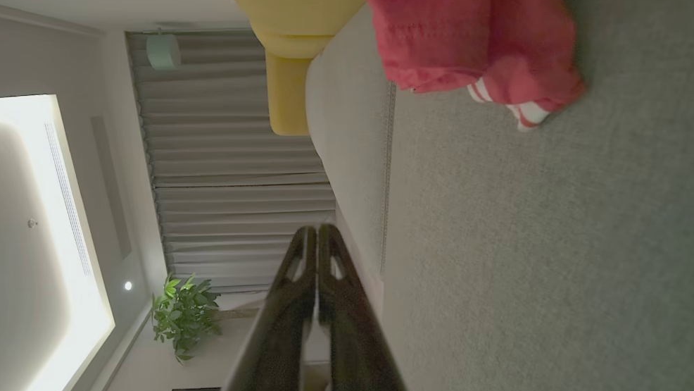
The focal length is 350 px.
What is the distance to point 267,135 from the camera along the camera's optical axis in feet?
11.99

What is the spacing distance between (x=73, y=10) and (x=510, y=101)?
305.5cm

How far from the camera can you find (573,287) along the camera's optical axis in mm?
147

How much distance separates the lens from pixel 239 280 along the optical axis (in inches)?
160.88

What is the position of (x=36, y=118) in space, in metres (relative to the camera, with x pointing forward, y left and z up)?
(2.309, 2.257, 0.572)

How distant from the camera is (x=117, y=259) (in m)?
3.36

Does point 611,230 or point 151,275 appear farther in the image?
point 151,275

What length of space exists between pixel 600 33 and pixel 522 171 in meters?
0.06

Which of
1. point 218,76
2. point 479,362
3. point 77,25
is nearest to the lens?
point 479,362

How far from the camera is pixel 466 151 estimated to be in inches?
8.70

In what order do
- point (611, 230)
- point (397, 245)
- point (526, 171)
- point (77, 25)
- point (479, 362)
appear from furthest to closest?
point (77, 25) → point (397, 245) → point (479, 362) → point (526, 171) → point (611, 230)

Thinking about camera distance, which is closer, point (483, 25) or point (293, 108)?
point (483, 25)

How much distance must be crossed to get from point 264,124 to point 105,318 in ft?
7.89

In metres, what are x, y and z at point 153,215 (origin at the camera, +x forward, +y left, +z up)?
(3.640, 2.129, -0.223)

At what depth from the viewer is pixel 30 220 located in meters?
2.25

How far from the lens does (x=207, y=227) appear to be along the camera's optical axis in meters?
3.85

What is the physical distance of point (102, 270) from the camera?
3.08 meters

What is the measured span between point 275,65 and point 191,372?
108.06 inches

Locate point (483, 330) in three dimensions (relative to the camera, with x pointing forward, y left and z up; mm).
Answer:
(206, -79, -79)

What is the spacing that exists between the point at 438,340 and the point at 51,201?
320.5 cm

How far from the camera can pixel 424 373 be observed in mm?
293

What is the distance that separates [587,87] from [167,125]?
12.840 ft
